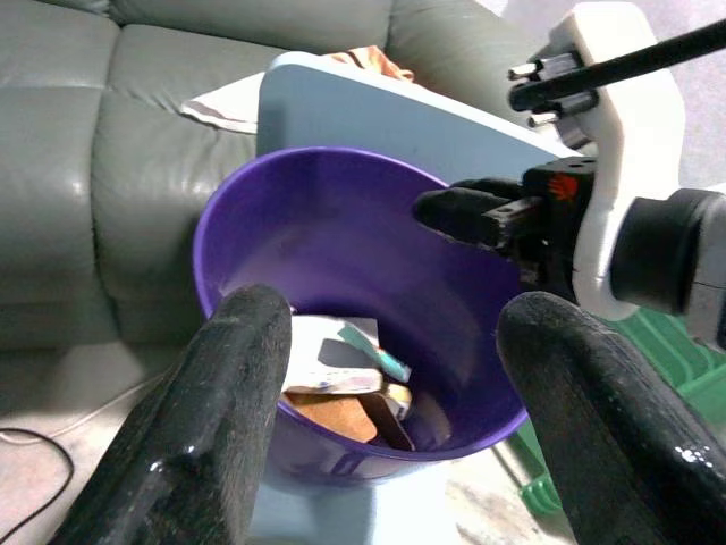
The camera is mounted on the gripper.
Query: Estimate the true distance between the spot at pixel (x=102, y=139) and the spot at pixel (x=216, y=494). A rough figure will do. Spell it out.
Result: sixty-one centimetres
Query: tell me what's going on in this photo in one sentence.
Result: a gripper's dark fingers are in front of a purple bin with a few small items inside, with another robot arm reaching in from the right and a grey-green sofa behind.
Query: The spot at pixel (x=614, y=308) nearer to the lens than the point at (x=342, y=375)?
Result: yes
Query: Any idea how far the point at (x=342, y=375) is from the spot at pixel (x=490, y=241)? A rough figure will do. Spell it out.
Result: thirty-three centimetres
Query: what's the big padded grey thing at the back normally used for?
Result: it's a sofa, so it's normally used for sitting or lounging on.
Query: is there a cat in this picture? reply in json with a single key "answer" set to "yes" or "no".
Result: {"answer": "no"}
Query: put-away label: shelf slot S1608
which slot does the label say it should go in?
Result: slot S1608
Query: Distance to the spot at pixel (x=373, y=326) exceeds distance to the spot at pixel (x=490, y=241) by how much? A rough figure will do. Spell it out.
Result: thirty-six centimetres
